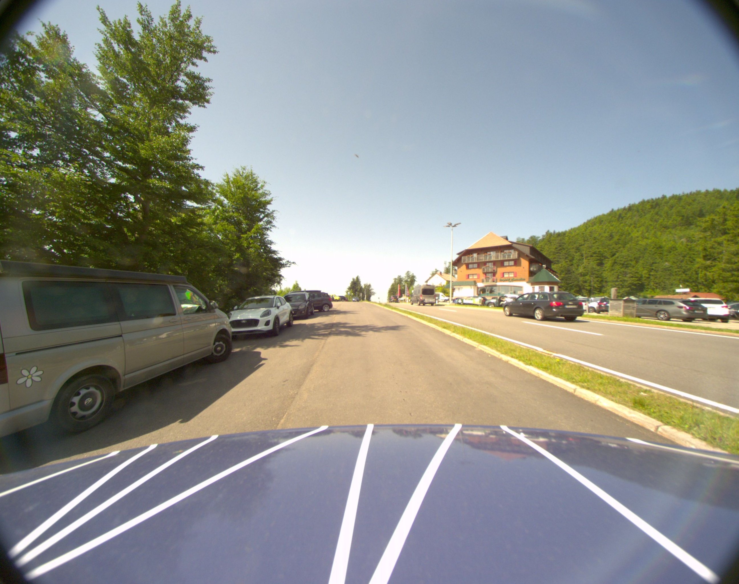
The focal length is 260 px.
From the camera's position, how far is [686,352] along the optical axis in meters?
6.37

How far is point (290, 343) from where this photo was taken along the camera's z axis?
8680 mm

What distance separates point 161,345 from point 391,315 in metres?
13.7

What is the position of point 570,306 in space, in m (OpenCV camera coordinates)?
(8.54, 0.47, 11.07)

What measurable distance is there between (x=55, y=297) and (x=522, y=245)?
75.8 meters

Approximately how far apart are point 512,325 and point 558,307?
2.03 meters

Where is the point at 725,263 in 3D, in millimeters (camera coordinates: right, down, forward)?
(54017, -4793, 39496)

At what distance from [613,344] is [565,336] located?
1.33 metres

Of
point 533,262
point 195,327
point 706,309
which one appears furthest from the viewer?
point 533,262

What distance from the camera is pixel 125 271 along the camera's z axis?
24.3 feet

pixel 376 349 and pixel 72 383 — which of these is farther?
pixel 376 349

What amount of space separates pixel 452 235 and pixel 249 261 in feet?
88.4

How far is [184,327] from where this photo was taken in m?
4.85

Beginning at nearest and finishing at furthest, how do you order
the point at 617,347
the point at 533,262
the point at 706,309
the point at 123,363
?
the point at 123,363 < the point at 617,347 < the point at 706,309 < the point at 533,262

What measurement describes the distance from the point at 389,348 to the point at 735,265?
196 ft

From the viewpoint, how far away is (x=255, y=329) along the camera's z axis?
895 cm

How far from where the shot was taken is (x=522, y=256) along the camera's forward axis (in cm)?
6411

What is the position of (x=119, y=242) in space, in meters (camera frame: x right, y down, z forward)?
(-6.89, -1.44, 7.11)

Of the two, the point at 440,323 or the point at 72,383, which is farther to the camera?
the point at 440,323

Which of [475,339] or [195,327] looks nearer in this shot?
[195,327]

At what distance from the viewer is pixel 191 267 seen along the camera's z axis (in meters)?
11.0

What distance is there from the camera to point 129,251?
7227 mm

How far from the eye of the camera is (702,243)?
148 ft
